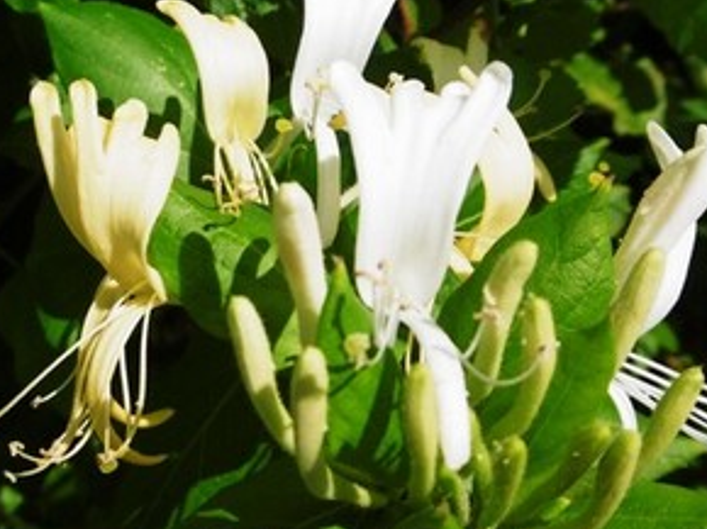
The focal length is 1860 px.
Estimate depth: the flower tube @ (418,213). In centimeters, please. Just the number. 16.6
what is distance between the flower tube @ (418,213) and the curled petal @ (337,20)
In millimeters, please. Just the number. 29
